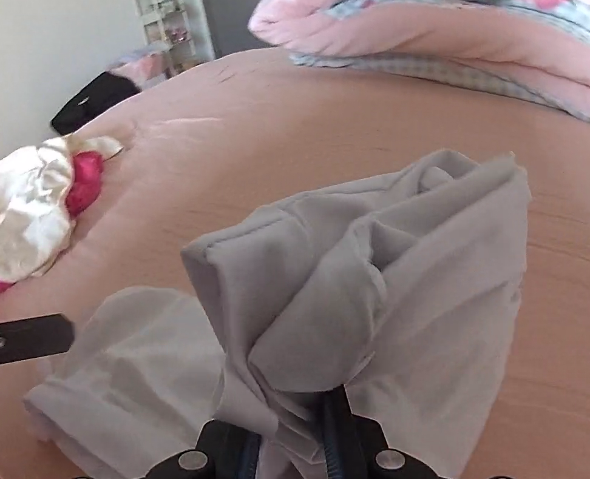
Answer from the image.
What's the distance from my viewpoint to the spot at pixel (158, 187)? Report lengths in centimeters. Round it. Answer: approx. 47cm
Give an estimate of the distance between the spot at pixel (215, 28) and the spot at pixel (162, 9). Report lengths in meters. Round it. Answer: approx. 0.66m
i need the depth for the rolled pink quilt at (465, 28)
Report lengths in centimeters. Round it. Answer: approx. 56cm
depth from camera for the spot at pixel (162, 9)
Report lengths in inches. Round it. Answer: approx. 83in
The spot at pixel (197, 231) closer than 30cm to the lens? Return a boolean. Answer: false
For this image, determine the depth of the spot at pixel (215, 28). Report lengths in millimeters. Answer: approx. 2690mm
